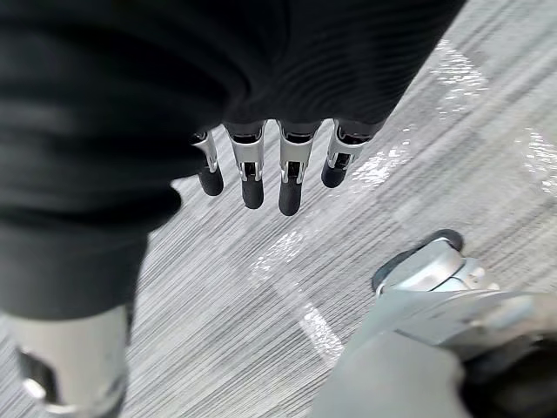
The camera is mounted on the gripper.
**Question:** How far away from the viewer does point (487, 178) sit (cm)?
**Answer:** 45.0

**Question:** Guess how far point (255, 220) is from the lens. (Unit: cm)
**Answer:** 61.8

**Question:** In this picture, how far from the camera is point (444, 61) (cm)?
**Answer:** 47.3

**Question:** How much is the distance from point (489, 40) to point (508, 380) (cm)?
**Answer:** 58.6

**Question:** How much larger is the depth of point (508, 380) than that of point (31, 364) (cm)?
**Answer:** 4.0

**Question:** Give me the direct distance from point (487, 178) to point (255, 220). (Unit: cm)
**Answer:** 45.2

**Question:** If you measured straight from point (444, 61) to point (31, 364) with a ruler, what would you get (cm)?
**Answer:** 64.4

**Question:** Camera distance of point (489, 40) (cm)?
**Answer:** 44.5

